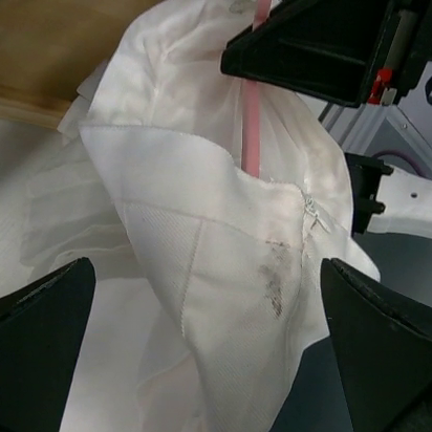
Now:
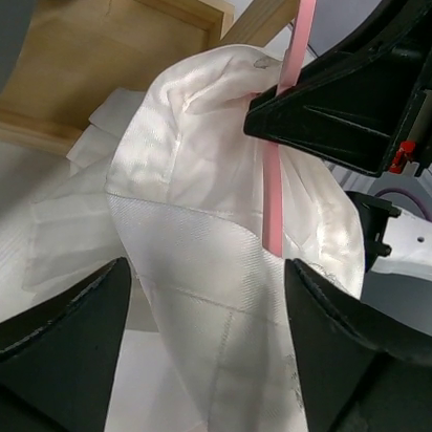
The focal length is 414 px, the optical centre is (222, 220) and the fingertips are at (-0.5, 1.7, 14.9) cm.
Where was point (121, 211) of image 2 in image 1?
[94, 139]
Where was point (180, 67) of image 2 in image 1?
[154, 14]
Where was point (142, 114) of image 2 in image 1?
[117, 61]
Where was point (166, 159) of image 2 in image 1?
[145, 106]
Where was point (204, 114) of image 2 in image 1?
[183, 65]
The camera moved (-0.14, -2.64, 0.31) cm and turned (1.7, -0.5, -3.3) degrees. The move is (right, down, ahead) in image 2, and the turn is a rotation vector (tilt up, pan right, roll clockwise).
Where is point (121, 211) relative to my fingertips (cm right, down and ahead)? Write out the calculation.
In image 1: (94, 139)
Lens distortion: small
With the camera's turn undone = (94, 139) rotated by (-1.7, 0.5, 3.3) degrees = (103, 145)
Parallax in y = 145 − 211 = -66 px
Pixels from centre = 145 − 220 = -75 px
Depth = (focal length × move down − pixels from centre × move ahead) / parallax = (414 × (-2.64) − (-75) × 0.31) / (-66) = (-1092.96 − (-23.25)) / (-66) = -1069.71 / (-66) = 16.2 cm
Right of the camera = (x − centre x) × depth / focal length = (121 − 222) × 16.2 / 414 = -4.0 cm
Down from the camera = (y − centre y) × depth / focal length = (211 − 220) × 16.2 / 414 = -0.4 cm
Offset = (right, down, depth) − fingertips = (-4.0, -0.4, 16.2) − (-0.5, 1.7, 14.9) = (-3.5, -2.1, 1.3) cm
Would the fingertips close on that exact spot? no
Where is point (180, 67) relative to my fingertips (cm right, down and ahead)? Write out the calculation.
In image 1: (154, 14)
Lens distortion: small
With the camera's turn undone = (154, 14) rotated by (-1.7, 0.5, 3.3) degrees = (170, 26)
Parallax in y = 26 − 67 = -41 px
Pixels from centre = 26 − 220 = -194 px
Depth = (focal length × move down − pixels from centre × move ahead) / parallax = (414 × (-2.64) − (-194) × 0.31) / (-41) = (-1092.96 − (-60.14)) / (-41) = -1032.82 / (-41) = 25.2 cm
Right of the camera = (x − centre x) × depth / focal length = (180 − 222) × 25.2 / 414 = -2.6 cm
Down from the camera = (y − centre y) × depth / focal length = (67 − 220) × 25.2 / 414 = -9.3 cm
Offset = (right, down, depth) − fingertips = (-2.6, -9.3, 25.2) − (-0.5, 1.7, 14.9) = (-2.1, -11.0, 10.3) cm
Would the fingertips close on that exact spot? no
